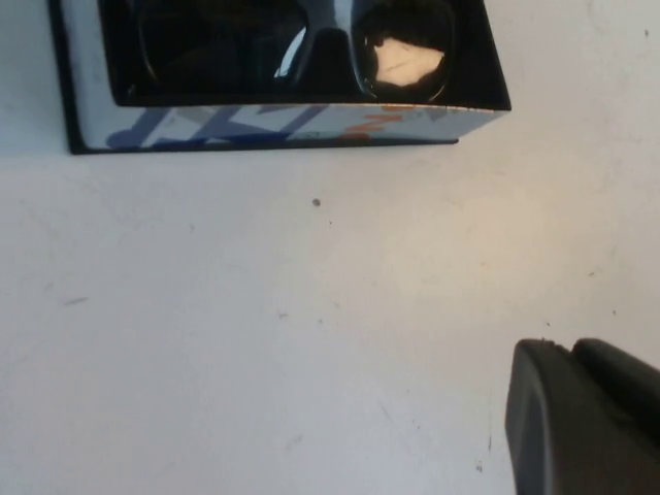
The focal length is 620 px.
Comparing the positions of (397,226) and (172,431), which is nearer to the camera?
(172,431)

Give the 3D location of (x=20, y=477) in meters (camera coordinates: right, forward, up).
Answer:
(-0.084, 0.173, -0.061)

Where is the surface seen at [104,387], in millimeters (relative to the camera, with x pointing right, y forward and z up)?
(-65, 185, -39)

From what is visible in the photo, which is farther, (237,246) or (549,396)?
(237,246)

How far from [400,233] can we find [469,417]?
0.265ft

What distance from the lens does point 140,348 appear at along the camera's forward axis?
192 mm

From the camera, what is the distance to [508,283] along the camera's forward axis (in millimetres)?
283

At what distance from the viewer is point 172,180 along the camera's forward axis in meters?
0.217

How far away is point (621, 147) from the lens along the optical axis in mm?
350

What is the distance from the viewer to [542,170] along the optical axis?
0.307 metres

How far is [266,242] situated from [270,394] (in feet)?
0.175

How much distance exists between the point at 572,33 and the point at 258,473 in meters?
0.289

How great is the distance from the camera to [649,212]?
1.139 ft

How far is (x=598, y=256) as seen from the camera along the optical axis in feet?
1.034

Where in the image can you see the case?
(277, 121)

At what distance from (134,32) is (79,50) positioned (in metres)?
0.025

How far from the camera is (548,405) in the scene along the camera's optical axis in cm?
8.8
